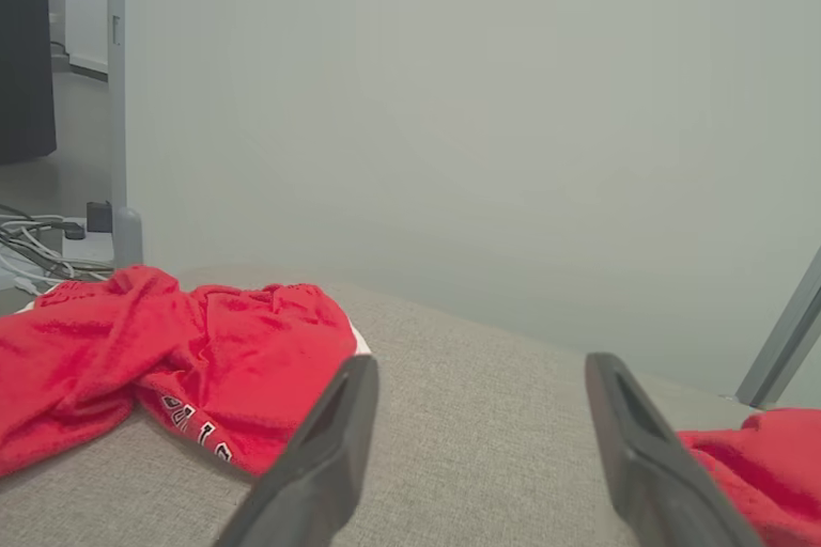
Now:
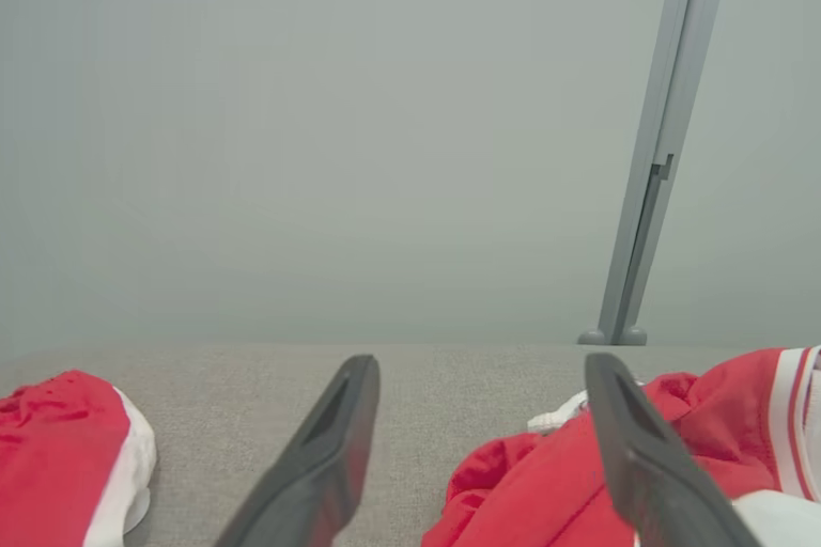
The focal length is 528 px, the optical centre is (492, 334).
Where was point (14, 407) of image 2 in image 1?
[266, 299]
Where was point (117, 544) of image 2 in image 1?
hidden
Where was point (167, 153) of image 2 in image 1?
[395, 126]
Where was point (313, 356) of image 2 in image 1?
[492, 334]
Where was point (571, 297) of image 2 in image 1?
[717, 356]
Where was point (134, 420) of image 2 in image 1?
[358, 340]
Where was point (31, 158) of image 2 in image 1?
[284, 102]
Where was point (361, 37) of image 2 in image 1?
[598, 63]
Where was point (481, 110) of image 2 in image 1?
[688, 154]
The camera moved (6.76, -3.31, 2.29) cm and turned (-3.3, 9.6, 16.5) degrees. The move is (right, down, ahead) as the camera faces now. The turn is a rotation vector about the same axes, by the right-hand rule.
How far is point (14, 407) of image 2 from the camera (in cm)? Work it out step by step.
Same point in image 1: (266, 299)
Lens distortion: too large to triangulate
Depth ≈ 30.4 cm
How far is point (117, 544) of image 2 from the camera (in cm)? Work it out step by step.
Same point in image 1: hidden, so can't triangulate
Depth ≈ 22.1 cm
